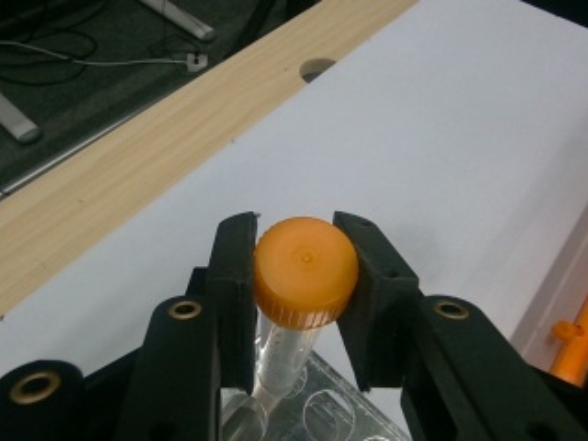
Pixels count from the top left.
I'd like the distance from the camera to the surface at x=355, y=397. Use centimeters.
15.7
I'd like the distance from the camera to the surface at x=557, y=276. Use centimeters.
28.7
I'd like the distance from the camera to the surface at x=56, y=153. Use centimeters.
112.8
I'd like the distance from the camera to the surface at x=142, y=22. Use centimeters.
149.6
